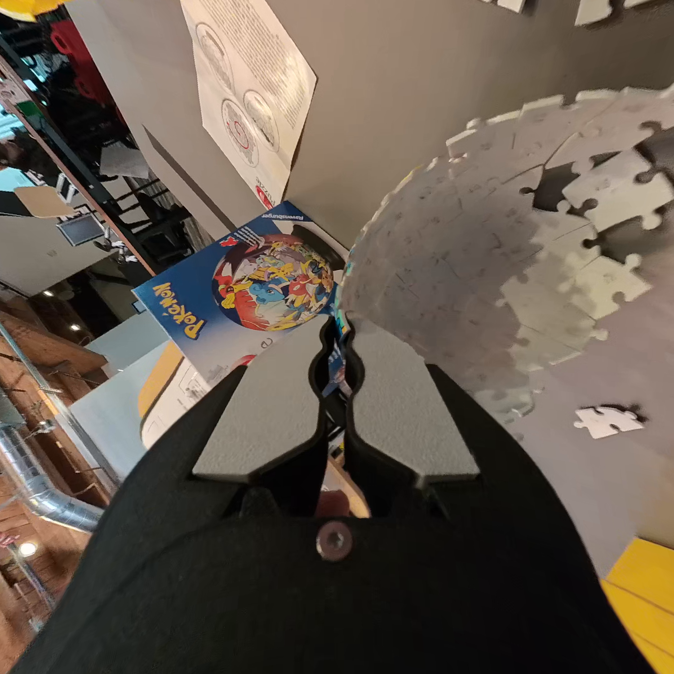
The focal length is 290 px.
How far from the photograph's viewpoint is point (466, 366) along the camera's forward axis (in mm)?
182

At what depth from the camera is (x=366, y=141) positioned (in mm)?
208

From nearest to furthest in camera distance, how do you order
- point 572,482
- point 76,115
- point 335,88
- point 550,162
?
point 550,162, point 335,88, point 572,482, point 76,115

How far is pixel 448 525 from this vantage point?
5.1cm

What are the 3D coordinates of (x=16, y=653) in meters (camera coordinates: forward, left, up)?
(1.969, 2.204, -2.168)

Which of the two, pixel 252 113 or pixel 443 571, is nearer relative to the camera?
pixel 443 571

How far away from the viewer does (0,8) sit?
34.1 cm

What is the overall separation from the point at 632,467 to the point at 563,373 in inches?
3.56

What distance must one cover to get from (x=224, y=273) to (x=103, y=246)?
8.328 ft

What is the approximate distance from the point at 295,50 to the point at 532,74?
0.163 meters

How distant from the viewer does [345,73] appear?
0.186 m

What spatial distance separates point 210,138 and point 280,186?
0.154 m

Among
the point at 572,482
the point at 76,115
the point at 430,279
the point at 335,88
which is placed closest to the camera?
the point at 430,279

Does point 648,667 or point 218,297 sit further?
point 218,297

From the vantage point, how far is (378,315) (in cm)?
17.7

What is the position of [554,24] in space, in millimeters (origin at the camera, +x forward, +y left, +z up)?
(111, -82, 118)

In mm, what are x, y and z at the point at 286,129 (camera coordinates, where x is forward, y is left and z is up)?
(260, 46, 185)

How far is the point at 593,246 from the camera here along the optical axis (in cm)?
14.4

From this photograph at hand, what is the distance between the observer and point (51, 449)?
11.581 ft

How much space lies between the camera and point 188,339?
10.15 inches

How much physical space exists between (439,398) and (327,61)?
0.227m

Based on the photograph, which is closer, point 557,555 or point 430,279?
point 557,555
